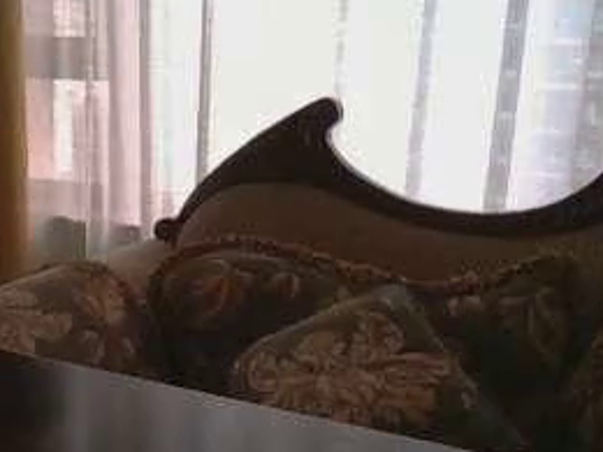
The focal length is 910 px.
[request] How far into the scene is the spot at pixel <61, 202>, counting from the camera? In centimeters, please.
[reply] 272.1 cm
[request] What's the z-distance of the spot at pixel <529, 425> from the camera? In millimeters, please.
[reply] 1375 mm
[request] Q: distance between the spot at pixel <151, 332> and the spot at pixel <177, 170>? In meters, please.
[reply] 1.039 m
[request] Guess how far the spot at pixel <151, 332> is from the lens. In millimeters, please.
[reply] 1537 mm
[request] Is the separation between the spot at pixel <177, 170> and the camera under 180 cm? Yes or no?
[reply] No
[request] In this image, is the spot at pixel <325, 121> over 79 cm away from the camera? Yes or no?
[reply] Yes
